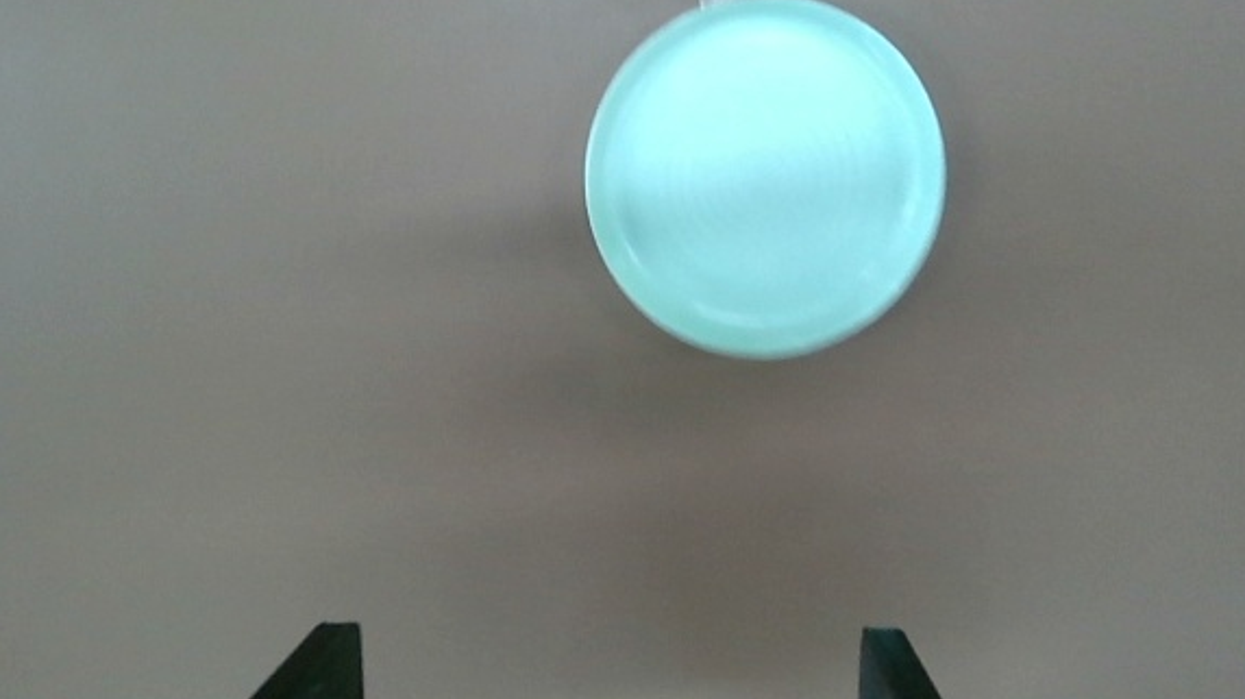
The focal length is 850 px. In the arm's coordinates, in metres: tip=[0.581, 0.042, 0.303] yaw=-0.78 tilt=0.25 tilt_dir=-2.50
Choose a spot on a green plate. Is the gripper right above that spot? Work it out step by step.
Green plate: pixel (765, 173)
Going straight down, the gripper lands at: (667, 255)
Offset right in the image ≈ 0.052 m
Offset up in the image ≈ 0.043 m
Image right, in the arm's axes = (cos(yaw), sin(yaw)) = (cos(-0.78), sin(-0.78)) = (0.711, -0.703)
Image up, in the arm's axes = (-sin(yaw), cos(yaw)) = (0.703, 0.711)
Move = offset right × image right + offset up × image up = 0.052 × (0.711, -0.703) + 0.043 × (0.703, 0.711) = (0.067, -0.006) m
Goal = tip + move = (0.581, 0.042) + (0.067, -0.006) = (0.648, 0.036) m
Length of the move = √(0.067² + (-0.006)²) = 0.067 m
Lined up (within 0.02 m)? 0.067 ≥ 0.02, so no
